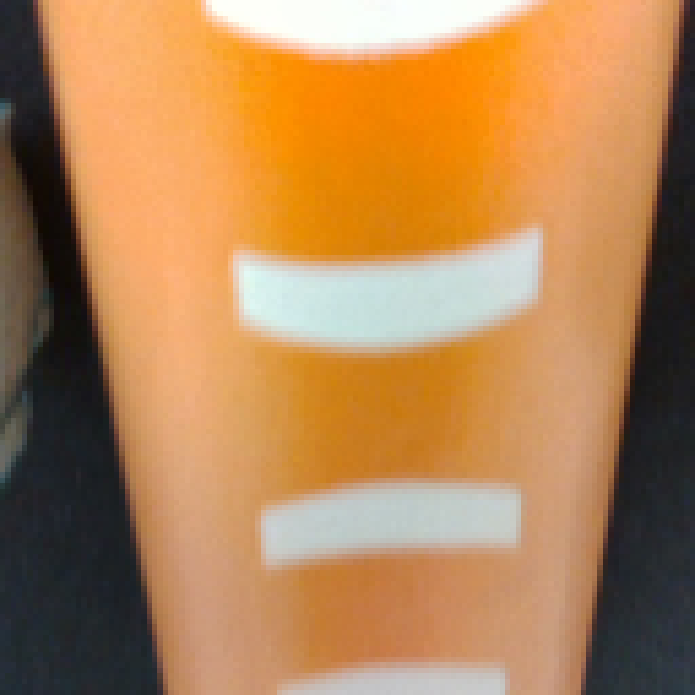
**Question:** From the camera, how far is point (51, 654)?
**Answer:** 8.6 centimeters

**Question:** For this image, determine the depth of point (46, 670).
**Answer:** 8.7 centimeters

